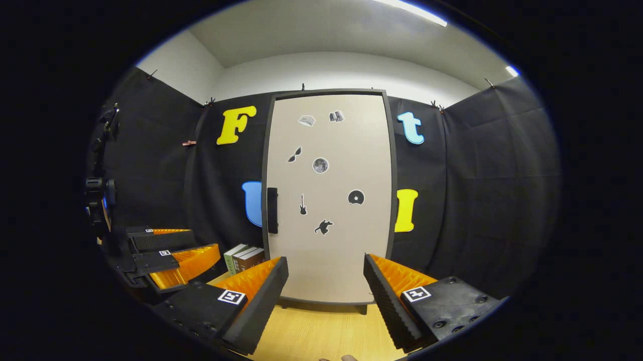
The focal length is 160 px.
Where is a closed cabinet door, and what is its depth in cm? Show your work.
Pixel: (329, 200)
Opposite edges: (265, 197), (395, 197)
Span in pixels = 395 - 265 = 130 px
True span ≈ 35.5 cm
Depth = focal length · true span / span in pixels = 160 · 35.5 / 130 = 43.7 cm
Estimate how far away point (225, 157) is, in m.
0.93
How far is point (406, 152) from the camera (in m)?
0.89
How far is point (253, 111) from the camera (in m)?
0.94
